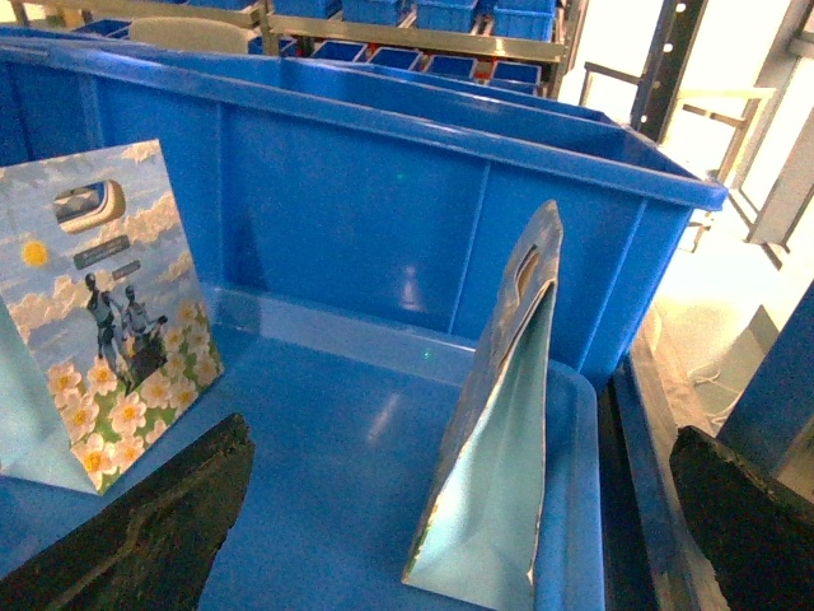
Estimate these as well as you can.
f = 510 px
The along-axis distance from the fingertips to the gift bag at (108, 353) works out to 136 mm.
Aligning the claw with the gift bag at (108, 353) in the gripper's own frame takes 168 mm to the left and 75 mm down.
